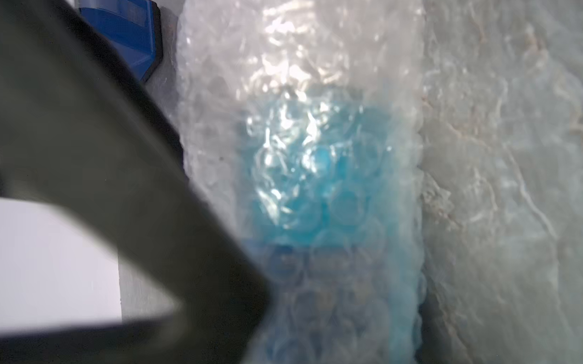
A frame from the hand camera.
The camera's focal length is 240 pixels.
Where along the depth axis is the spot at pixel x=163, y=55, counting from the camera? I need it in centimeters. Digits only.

25.8

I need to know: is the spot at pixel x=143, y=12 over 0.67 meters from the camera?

no

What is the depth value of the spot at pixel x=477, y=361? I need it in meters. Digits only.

0.074

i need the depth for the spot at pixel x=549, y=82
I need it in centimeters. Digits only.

6.0

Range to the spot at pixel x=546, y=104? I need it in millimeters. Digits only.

61

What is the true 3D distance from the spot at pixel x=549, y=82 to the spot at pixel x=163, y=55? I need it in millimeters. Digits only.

298

